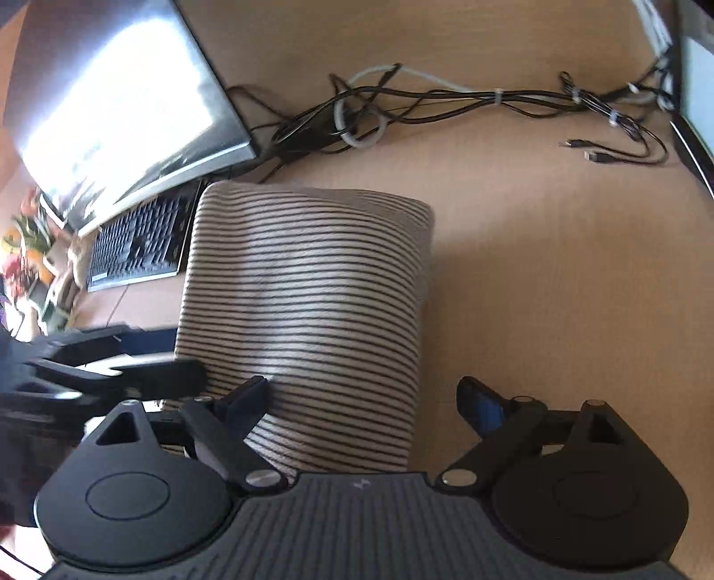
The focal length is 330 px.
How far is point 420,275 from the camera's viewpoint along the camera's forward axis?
157 mm

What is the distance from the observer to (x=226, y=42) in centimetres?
33.8

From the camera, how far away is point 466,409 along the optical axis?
11.6 cm

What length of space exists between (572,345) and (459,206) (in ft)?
0.470

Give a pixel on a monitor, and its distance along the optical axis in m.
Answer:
(121, 103), 0.251 m

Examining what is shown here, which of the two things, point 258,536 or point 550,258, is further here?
point 550,258

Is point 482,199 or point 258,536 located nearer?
point 258,536

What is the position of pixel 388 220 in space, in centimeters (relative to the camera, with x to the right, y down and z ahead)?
(1.3, -3.9, 15.6)

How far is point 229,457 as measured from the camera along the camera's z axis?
64mm

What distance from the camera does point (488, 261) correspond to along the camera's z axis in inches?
8.66

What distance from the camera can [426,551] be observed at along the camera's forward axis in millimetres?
41

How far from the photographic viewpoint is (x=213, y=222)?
172 mm

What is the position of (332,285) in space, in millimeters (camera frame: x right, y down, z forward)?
(-12, -8, 142)

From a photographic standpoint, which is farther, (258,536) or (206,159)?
(206,159)

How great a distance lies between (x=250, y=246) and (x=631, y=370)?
21.5 cm

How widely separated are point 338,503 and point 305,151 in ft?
1.402

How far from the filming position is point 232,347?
0.528 ft

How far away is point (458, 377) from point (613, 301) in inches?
4.26

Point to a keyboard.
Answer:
(139, 241)
